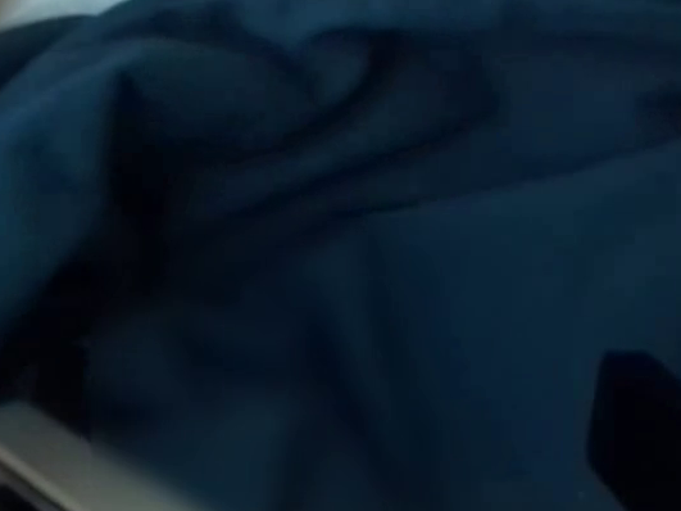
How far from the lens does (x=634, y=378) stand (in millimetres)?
161

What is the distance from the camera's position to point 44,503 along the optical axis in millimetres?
103

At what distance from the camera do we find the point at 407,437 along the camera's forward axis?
0.630ft

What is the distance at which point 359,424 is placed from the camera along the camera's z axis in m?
0.189

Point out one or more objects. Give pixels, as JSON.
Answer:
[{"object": "cloth", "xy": [534, 257]}]

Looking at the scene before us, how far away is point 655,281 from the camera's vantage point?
19.0cm

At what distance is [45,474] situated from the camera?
10.7 cm

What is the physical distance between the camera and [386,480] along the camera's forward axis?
19.2 cm

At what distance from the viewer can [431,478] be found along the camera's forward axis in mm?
194
